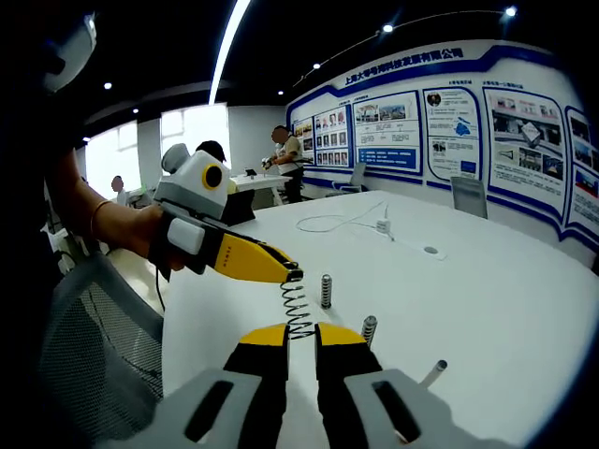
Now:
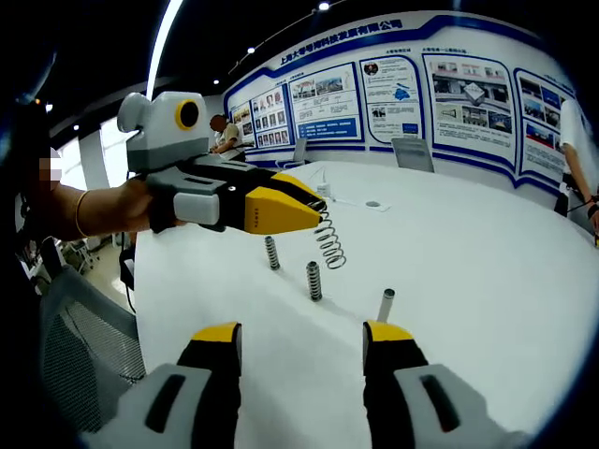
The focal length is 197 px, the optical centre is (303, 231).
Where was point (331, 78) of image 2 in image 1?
[395, 104]
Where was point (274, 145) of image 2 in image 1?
[333, 165]
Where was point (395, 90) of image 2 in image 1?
[456, 124]
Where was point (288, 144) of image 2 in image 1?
[347, 166]
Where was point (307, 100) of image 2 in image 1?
[369, 124]
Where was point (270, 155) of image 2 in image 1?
[327, 175]
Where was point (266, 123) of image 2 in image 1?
[327, 141]
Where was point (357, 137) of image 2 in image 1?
[416, 169]
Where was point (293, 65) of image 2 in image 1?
[357, 87]
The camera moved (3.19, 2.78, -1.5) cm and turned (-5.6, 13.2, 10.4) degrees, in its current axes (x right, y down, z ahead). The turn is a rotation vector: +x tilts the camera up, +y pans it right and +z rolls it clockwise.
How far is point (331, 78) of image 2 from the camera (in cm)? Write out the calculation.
Match in image 1: (395, 104)
Lens distortion: too large to triangulate
Depth by eye ≈ 195.7 cm
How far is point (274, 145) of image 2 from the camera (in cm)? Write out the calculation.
Match in image 1: (333, 165)
Lens distortion: too large to triangulate
Depth by eye ≈ 336.3 cm
